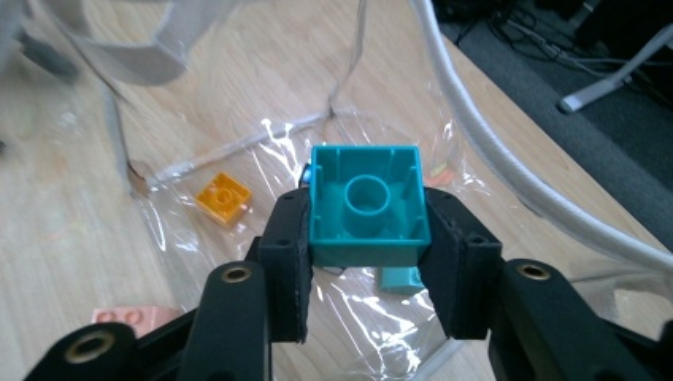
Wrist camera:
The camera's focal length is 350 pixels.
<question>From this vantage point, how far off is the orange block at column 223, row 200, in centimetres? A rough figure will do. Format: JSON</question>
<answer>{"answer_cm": 27}</answer>
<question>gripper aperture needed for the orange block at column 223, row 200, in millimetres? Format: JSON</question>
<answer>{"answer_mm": 34}</answer>
